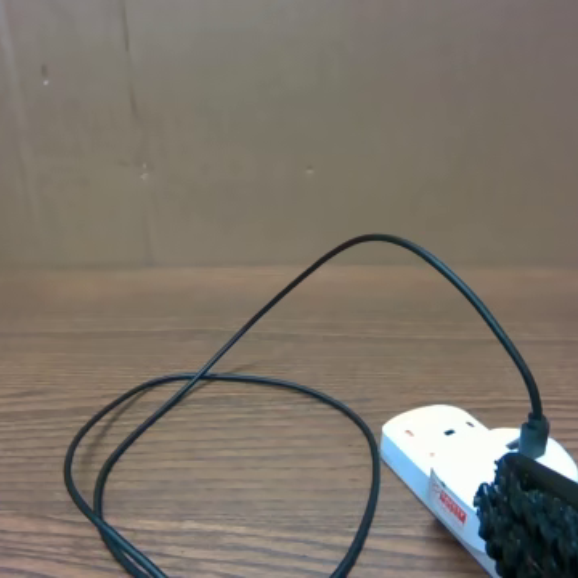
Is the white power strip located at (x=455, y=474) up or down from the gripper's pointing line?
down

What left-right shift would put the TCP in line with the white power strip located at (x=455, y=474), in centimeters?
10.7 centimeters to the right

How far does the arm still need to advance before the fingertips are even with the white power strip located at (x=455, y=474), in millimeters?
128 millimeters

